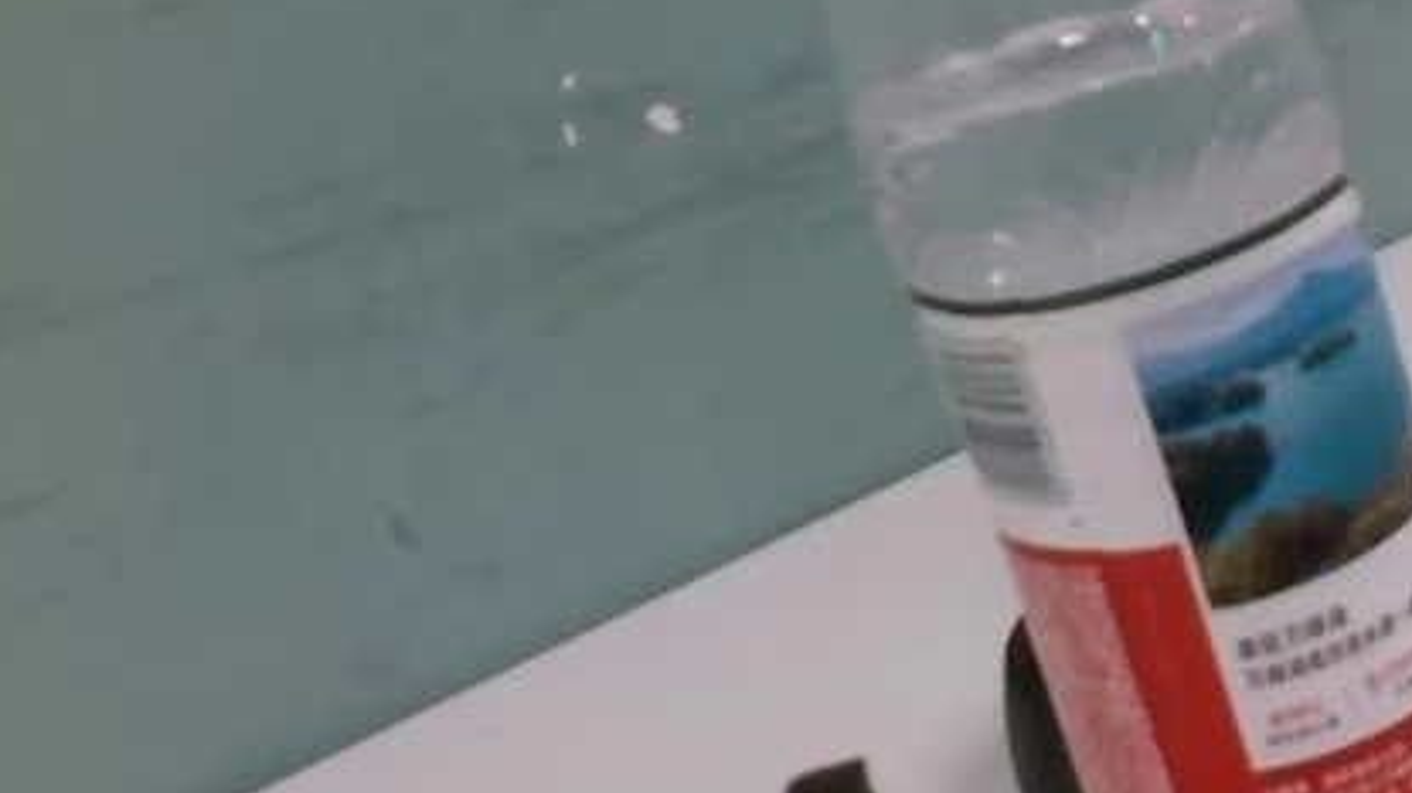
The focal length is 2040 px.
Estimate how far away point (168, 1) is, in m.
0.498
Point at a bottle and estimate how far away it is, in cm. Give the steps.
Position in the image: (1110, 192)
Endpoints: (895, 263), (1334, 139)
Span in pixels = √((1334 − 895)² + (263 − 139)²) = 456 px
True span ≈ 6.0 cm
Depth = focal length × true span ÷ span in pixels = 2040 × 6.0 ÷ 456 = 26.8 cm
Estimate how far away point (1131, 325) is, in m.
0.259
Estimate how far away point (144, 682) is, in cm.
51.7
